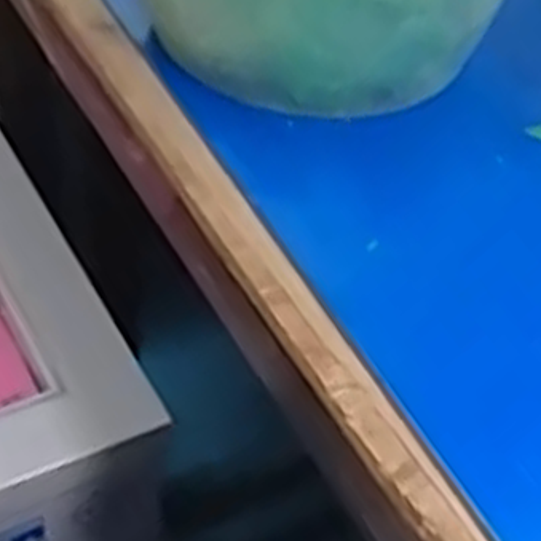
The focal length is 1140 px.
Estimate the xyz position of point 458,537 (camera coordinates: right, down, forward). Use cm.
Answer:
(4.6, 6.4, 27.6)

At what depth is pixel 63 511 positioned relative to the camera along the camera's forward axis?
19.44 inches

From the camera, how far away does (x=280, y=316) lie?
0.32 meters

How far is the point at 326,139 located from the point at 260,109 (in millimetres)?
24

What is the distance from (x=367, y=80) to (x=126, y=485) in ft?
0.76

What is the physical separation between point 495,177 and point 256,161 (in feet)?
0.27

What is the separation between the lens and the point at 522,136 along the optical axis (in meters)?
0.38

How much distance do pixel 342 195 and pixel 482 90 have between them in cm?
6.6

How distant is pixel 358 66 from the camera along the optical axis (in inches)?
14.34

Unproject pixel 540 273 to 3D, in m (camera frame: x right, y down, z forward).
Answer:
(0.082, 0.001, 0.342)

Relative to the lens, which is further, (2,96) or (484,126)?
(2,96)

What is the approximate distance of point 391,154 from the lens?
37.7 cm

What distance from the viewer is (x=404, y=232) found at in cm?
36.2

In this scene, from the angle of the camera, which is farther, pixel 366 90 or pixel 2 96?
pixel 2 96

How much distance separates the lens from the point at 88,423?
0.48 meters

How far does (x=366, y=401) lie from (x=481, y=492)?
0.04m

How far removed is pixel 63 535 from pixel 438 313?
236 mm

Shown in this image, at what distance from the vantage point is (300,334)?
12.53 inches

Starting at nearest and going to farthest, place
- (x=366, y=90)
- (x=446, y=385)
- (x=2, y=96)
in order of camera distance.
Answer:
(x=446, y=385), (x=366, y=90), (x=2, y=96)

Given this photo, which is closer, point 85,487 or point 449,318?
point 449,318

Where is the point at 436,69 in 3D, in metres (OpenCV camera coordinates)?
(0.056, -0.068, 0.381)

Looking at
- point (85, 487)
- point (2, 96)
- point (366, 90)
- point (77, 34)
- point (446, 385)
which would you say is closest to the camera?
point (446, 385)

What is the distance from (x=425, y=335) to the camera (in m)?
0.34
